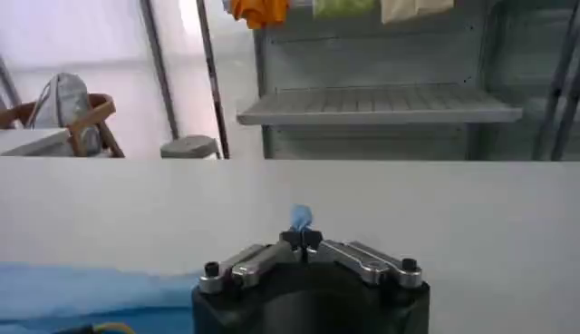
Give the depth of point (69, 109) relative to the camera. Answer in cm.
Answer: 148.7 cm
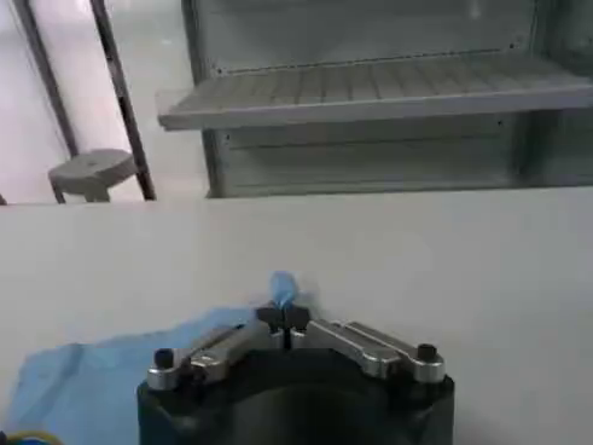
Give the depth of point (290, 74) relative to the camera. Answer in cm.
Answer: 110.6 cm
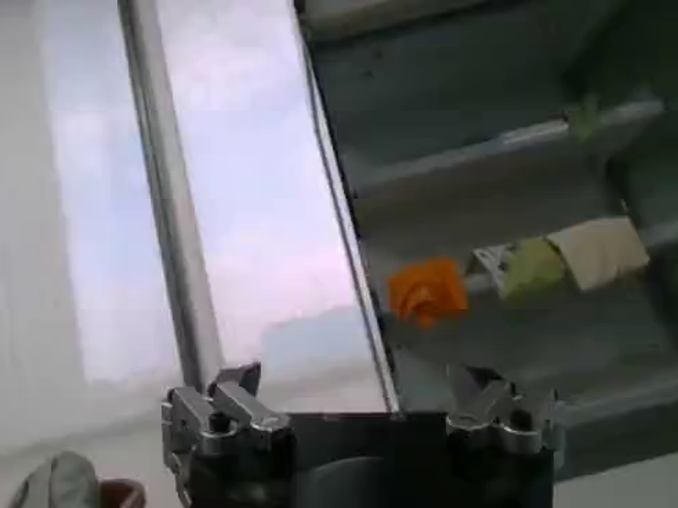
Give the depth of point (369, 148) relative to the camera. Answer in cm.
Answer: 163.0 cm
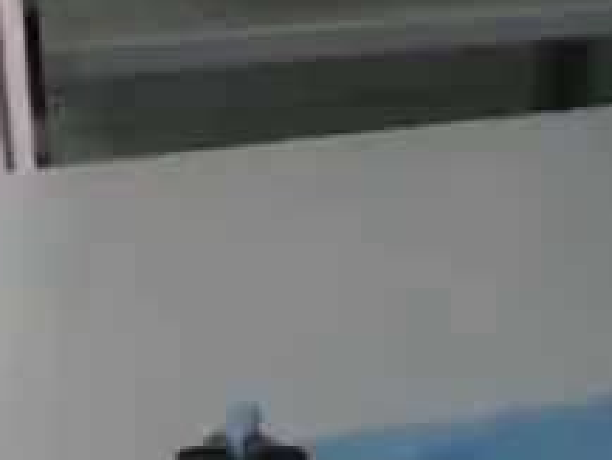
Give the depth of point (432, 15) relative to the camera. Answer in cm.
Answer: 118.1 cm
